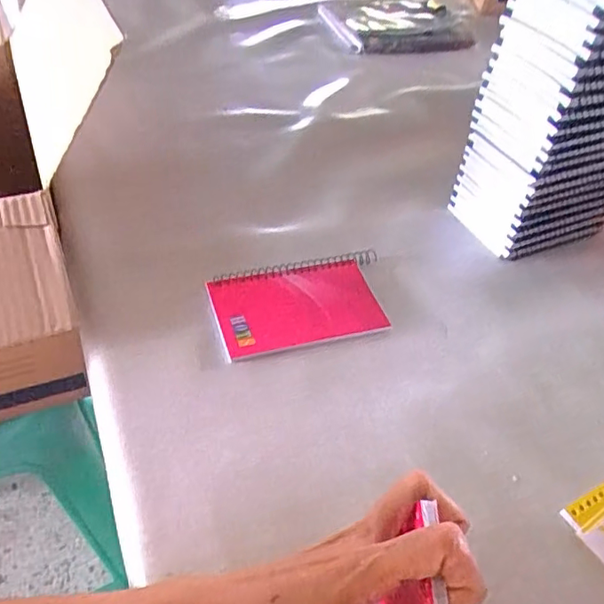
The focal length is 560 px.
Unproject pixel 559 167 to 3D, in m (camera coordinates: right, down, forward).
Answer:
(0.206, -0.108, 0.448)

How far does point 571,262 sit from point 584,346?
10.1cm

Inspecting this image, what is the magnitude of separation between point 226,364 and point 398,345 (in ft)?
0.433

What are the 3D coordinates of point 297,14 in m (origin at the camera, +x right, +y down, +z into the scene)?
(-0.007, -0.419, 0.815)

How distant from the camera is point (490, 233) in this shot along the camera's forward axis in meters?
0.567

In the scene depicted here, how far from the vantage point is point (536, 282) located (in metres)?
0.494

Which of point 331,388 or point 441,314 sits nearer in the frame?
point 331,388

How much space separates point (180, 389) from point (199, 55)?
490 millimetres

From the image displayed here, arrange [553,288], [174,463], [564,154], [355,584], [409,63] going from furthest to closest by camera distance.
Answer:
[409,63]
[553,288]
[564,154]
[174,463]
[355,584]

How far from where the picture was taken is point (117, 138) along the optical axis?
2.010ft

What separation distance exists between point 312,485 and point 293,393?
0.068m

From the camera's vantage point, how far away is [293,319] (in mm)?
433

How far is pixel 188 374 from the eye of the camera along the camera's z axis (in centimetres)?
39.3

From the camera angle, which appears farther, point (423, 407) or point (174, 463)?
point (423, 407)

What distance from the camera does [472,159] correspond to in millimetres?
512

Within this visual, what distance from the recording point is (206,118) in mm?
607

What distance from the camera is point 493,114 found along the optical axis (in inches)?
19.06

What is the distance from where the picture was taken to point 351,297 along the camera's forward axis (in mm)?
458

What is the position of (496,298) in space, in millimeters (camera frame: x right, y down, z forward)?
(167, -3, 478)

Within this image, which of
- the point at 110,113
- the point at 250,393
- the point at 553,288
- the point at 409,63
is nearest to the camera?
the point at 250,393

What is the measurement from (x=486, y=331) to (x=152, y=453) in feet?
0.893

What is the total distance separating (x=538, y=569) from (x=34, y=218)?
0.424 metres
